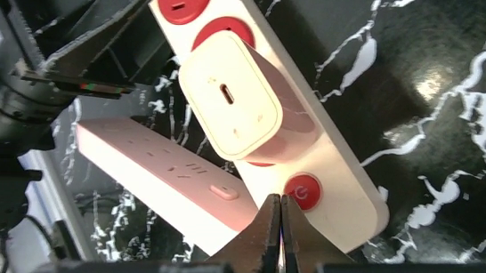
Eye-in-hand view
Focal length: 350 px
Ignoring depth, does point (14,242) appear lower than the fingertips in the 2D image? Yes.
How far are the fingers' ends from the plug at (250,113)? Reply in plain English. The distance from the fingertips to the plug at (250,113) is 2.0 inches.
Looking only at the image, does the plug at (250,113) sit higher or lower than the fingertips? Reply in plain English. In the image, the plug at (250,113) appears higher than the fingertips.
